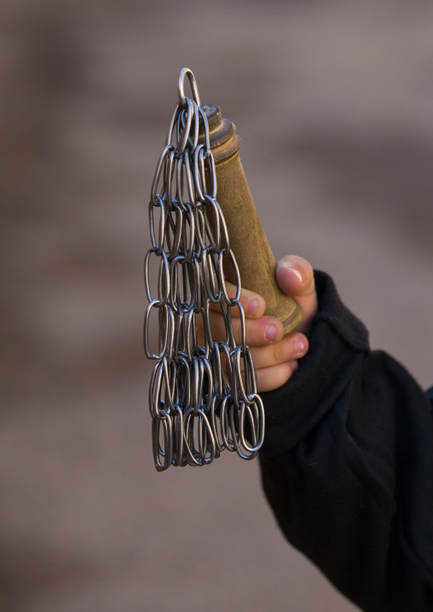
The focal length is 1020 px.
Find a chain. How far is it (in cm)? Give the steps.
Location: (184, 303)
Edges: (181, 72), (204, 464)
Span in pixels = sqrt((204 - 181)^2 + (464 - 72)^2) = 393 px
Physical span ≈ 20.3 cm
Depth = focal length * physical span / span in pixels = 1020 * 20.3 / 393 = 52.7 cm
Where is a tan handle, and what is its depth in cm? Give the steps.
Location: (246, 223)
Edges: (207, 104), (285, 332)
Span in pixels = sqrt((285 - 207)^2 + (332 - 104)^2) = 241 px
Physical span ≈ 12.9 cm
Depth = focal length * physical span / span in pixels = 1020 * 12.9 / 241 = 54.6 cm
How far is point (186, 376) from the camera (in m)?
0.53
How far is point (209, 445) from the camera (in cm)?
53.8
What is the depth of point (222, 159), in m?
0.52
